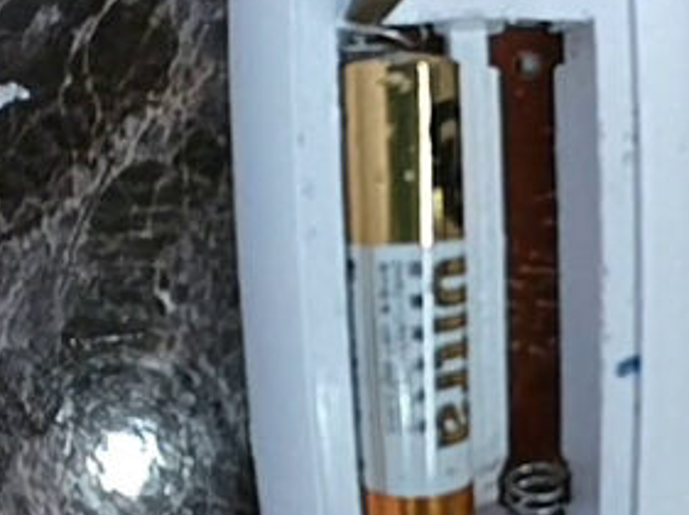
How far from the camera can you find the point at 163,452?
9.3 centimetres

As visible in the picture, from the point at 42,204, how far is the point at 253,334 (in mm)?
33

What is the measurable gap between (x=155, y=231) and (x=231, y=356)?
0.052ft

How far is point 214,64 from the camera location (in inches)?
3.52

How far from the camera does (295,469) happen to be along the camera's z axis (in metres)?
0.07

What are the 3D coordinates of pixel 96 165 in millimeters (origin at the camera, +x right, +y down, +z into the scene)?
(-28, -10, 91)

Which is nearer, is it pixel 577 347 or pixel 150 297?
pixel 577 347

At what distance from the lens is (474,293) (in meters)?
0.07

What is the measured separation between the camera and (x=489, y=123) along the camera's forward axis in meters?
0.07

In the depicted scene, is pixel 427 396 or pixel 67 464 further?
pixel 67 464

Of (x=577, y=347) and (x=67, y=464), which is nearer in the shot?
(x=577, y=347)

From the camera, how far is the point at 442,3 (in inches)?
2.64

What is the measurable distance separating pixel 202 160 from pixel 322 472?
0.04 metres

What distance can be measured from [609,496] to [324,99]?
43 mm

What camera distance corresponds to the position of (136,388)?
0.09 meters

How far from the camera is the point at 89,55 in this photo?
0.09m

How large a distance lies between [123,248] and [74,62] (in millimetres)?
22

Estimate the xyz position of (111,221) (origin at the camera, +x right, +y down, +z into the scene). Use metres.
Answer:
(-0.026, -0.004, 0.091)

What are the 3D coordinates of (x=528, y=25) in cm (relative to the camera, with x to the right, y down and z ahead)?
(1.5, -2.0, 6.9)

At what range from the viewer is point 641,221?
6.8cm
